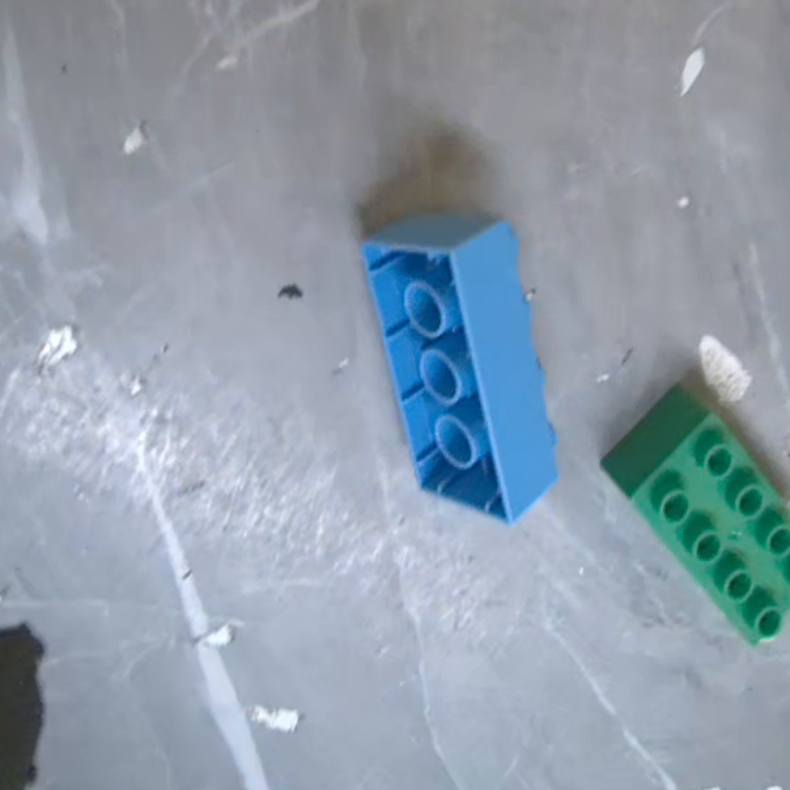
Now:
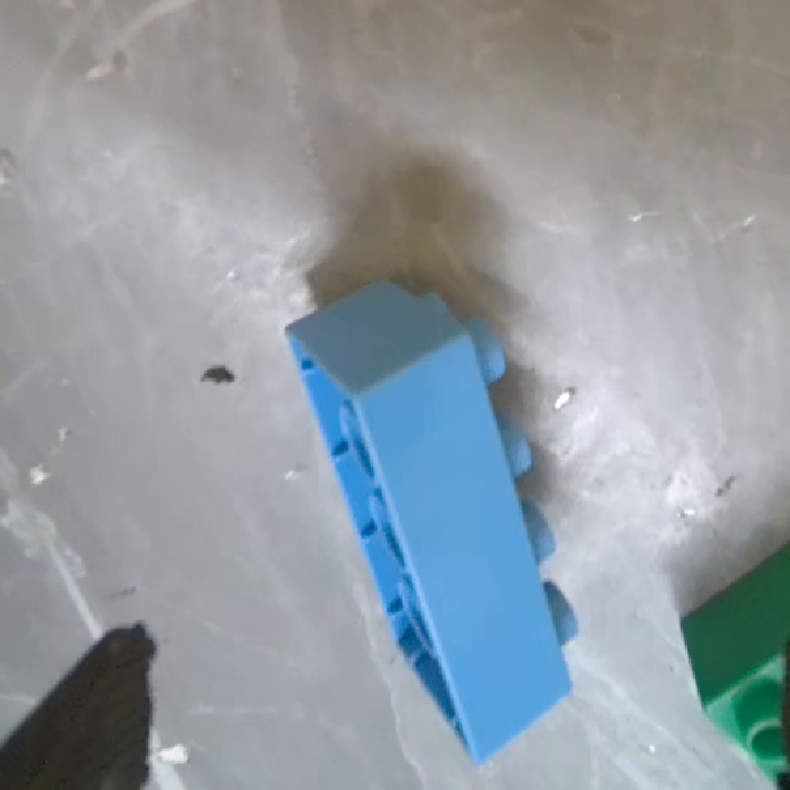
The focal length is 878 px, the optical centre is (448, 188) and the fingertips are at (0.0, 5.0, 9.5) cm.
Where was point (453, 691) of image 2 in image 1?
[500, 484]
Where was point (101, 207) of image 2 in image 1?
[215, 163]
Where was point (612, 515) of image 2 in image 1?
[561, 383]
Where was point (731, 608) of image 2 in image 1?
[634, 443]
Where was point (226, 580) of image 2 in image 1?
[281, 464]
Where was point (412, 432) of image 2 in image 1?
[477, 283]
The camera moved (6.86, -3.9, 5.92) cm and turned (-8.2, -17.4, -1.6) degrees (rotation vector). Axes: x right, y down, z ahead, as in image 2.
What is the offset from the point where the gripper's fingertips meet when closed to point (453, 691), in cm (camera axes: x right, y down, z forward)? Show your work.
Match in image 1: (500, 484)
Lens distortion: small
Corrected for the turn = (500, 484) rotated by (8.2, 17.4, 1.6) degrees = (767, 368)
Parallax in y = 368 − 691 = -323 px
Pixels from centre = 368 − 188 = 180 px
Depth = (focal length × move down − pixels from centre × move ahead) / parallax = (878 × (-3.9) − 180 × 5.92) / (-323) = (-3424.2 − 1065.6) / (-323) = -4489.8 / (-323) = 13.9 cm
Right of the camera ≈ 0.1 cm
Down from the camera ≈ 7.5 cm
Offset = (right, down, depth) − fingertips = (0.1, 7.5, 13.9) − (0.0, 5.0, 9.5) = (0.1, 2.5, 4.4) cm
Between the fingers? no
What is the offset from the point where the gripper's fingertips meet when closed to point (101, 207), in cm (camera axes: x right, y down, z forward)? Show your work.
Match in image 1: (215, 163)
Lens distortion: small
Corrected for the turn = (215, 163) rotated by (8.2, 17.4, 1.6) degrees = (488, 35)
Parallax in x = 488 − 101 = 387 px
Pixels from centre = 488 − 448 = 40 px
Depth = (focal length × move right − pixels from centre × move ahead) / parallax = (878 × 6.86 − 40 × 5.92) / 387 = (6023.08 − 236.8) / 387 = 5786.28 / 387 = 15.0 cm
Right of the camera = (x − centre x) × depth / focal length = (101 − 448) × 15.0 / 878 = -5.9 cm
Down from the camera = (y − centre y) × depth / focal length = (207 − 188) × 15.0 / 878 = 0.3 cm
Offset = (right, down, depth) − fingertips = (-5.9, 0.3, 15.0) − (0.0, 5.0, 9.5) = (-5.9, -4.7, 5.5) cm
Between the fingers? no
